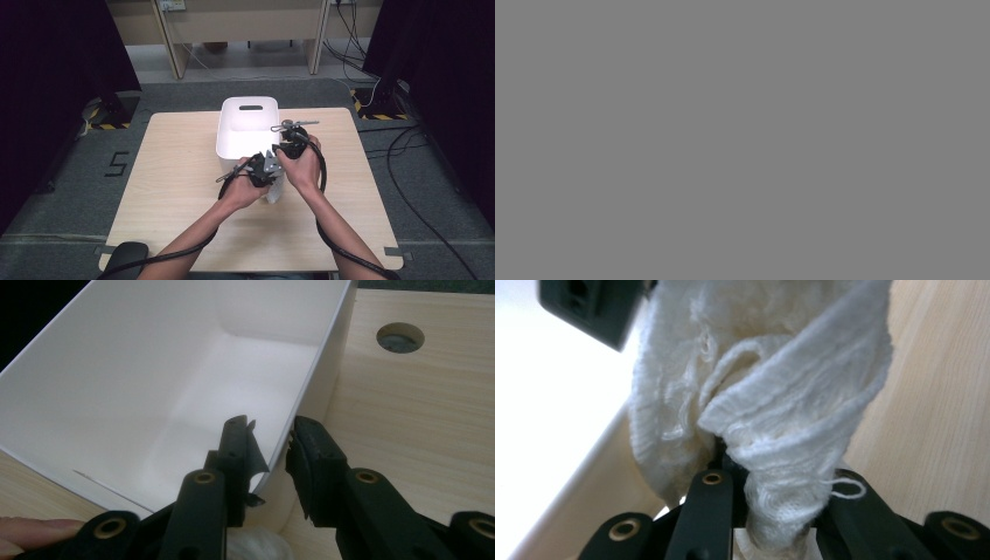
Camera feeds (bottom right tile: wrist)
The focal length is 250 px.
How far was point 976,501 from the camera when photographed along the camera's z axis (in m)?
0.152

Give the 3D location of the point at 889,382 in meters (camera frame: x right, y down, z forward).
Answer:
(0.116, -0.029, 0.200)

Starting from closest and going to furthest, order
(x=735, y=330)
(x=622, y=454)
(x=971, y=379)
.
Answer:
(x=735, y=330)
(x=622, y=454)
(x=971, y=379)

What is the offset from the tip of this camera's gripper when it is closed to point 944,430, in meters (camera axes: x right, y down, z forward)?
(0.130, 0.000, 0.060)

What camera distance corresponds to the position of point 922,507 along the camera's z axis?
15.7 cm

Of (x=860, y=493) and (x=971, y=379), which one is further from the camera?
(x=971, y=379)

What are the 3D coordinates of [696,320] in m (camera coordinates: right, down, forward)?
(-0.012, -0.025, 0.064)

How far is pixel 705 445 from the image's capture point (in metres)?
0.081

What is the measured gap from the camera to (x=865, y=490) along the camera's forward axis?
69 mm

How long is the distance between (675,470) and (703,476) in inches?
0.52

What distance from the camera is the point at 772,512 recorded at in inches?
2.72

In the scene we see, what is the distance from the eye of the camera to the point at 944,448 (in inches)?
6.64

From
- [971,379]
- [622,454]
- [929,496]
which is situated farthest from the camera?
[971,379]

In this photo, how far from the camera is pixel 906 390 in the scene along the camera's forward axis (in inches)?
7.64

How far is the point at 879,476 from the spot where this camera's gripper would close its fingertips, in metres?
0.107

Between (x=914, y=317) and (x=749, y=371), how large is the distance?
23.3 cm

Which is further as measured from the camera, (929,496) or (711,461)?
(929,496)

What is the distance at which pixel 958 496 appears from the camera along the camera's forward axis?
0.155 metres

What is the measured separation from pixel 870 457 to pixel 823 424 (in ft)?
0.464

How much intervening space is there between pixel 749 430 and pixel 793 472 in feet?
0.052

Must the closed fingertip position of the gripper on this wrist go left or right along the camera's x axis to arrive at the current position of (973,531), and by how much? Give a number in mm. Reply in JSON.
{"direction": "right", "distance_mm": 42}

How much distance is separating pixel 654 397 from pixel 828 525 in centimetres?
5.9

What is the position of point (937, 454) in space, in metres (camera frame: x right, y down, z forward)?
(0.131, 0.023, 0.168)

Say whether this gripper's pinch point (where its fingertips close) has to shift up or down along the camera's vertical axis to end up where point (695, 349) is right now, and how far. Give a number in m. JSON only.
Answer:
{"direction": "up", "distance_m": 0.026}

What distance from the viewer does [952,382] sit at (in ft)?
0.615

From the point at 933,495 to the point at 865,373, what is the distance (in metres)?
0.149
